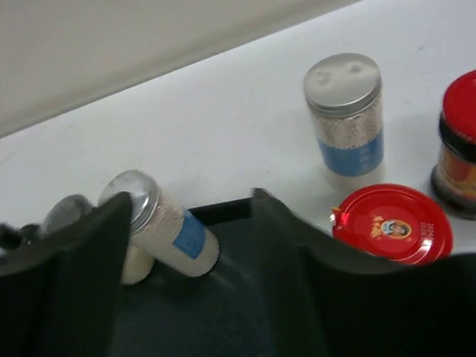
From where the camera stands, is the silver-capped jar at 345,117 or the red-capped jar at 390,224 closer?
red-capped jar
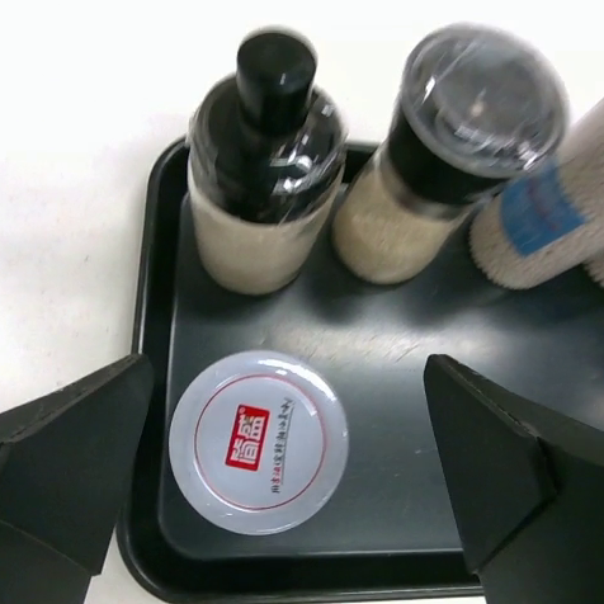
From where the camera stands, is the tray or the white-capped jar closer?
white-capped jar
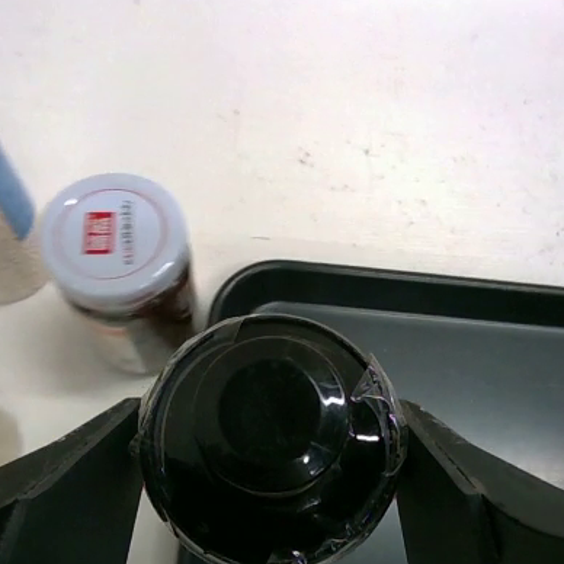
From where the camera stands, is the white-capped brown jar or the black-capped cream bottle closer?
black-capped cream bottle
